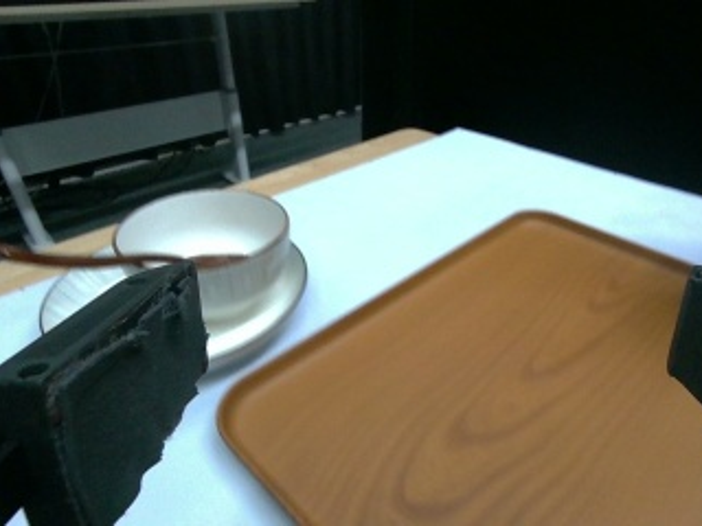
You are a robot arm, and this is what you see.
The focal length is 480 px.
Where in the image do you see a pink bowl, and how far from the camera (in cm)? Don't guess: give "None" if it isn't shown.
None
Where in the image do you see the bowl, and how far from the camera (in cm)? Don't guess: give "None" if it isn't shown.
[202, 235], 38.0 cm
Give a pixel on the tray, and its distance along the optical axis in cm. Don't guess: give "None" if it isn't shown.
[499, 362], 31.6 cm
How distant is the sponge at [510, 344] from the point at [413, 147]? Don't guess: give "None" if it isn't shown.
None
